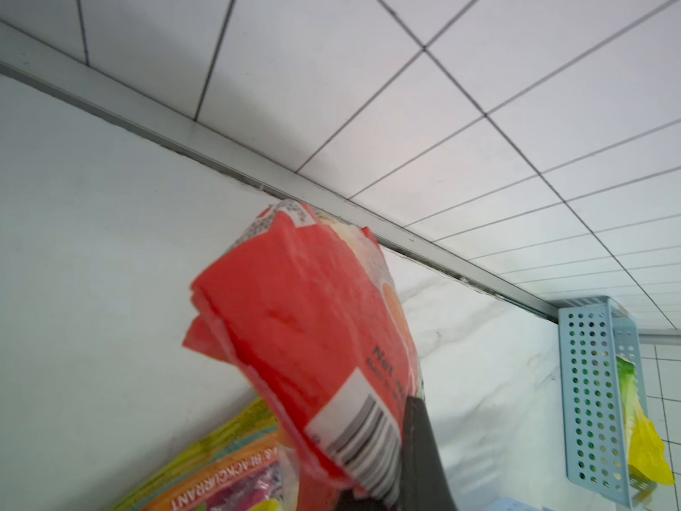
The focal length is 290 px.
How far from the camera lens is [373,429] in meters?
0.064

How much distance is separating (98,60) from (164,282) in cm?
11.4

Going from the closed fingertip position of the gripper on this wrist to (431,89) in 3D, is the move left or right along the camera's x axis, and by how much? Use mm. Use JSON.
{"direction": "right", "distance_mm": 37}

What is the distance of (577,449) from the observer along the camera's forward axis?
41.5 cm

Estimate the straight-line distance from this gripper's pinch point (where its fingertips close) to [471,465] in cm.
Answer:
30.6

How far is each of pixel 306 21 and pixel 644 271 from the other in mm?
430

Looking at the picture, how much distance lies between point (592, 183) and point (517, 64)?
0.123m

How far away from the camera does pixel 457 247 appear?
12.82 inches

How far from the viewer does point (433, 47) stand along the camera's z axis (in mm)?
128

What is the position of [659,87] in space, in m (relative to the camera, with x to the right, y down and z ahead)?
(0.156, -0.077, 0.122)

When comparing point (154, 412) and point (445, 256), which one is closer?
point (154, 412)

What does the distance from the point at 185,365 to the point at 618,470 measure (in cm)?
57.5

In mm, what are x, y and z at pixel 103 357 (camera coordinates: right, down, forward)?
(-117, 48, 160)

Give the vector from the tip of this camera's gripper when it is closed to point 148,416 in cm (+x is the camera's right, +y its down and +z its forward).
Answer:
(-11.3, 2.9, 7.2)

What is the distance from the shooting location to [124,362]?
0.538ft

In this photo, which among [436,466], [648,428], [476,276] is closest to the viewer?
[436,466]

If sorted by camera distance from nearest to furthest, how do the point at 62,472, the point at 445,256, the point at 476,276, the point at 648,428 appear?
the point at 62,472, the point at 445,256, the point at 476,276, the point at 648,428

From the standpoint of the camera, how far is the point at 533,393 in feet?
1.336

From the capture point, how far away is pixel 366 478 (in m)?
0.060

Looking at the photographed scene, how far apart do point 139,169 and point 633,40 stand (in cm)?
25.4

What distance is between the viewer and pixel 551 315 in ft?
1.598

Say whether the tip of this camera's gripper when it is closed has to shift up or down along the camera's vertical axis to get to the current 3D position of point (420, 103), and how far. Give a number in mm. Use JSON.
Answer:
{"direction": "up", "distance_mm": 130}

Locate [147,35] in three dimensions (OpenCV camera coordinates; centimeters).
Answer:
(-8.9, -9.7, 14.8)

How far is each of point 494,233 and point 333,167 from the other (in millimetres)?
178

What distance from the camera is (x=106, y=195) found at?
17.2 centimetres

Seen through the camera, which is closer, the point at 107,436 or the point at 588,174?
the point at 107,436

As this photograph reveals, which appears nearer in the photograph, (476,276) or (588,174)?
(588,174)
